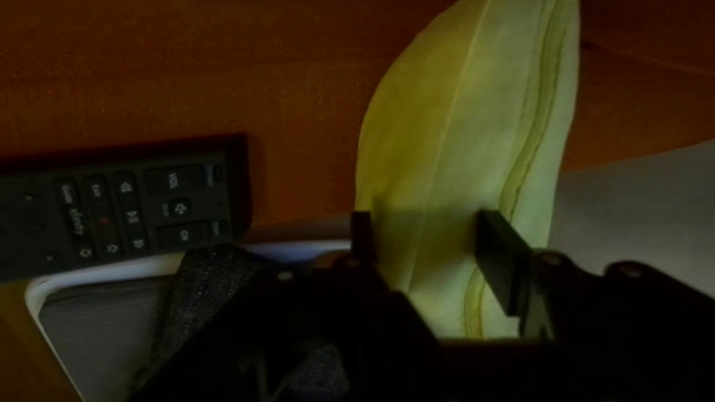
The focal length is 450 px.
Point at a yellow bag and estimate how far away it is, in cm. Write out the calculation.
Pixel: (461, 124)
Edge pixels: (368, 107), (562, 156)
Size in the image = √((562 − 368)² + (156 − 107)²) = 200 px
Actual size ≈ 7.2 cm
Distance = focal length × actual size / size in the image = 450 × 7.2 / 200 = 16.2 cm
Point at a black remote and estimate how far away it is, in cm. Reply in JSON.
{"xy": [104, 210], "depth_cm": 15.7}
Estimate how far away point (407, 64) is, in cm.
16.2
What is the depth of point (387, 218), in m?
0.159
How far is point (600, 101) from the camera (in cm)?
22.4
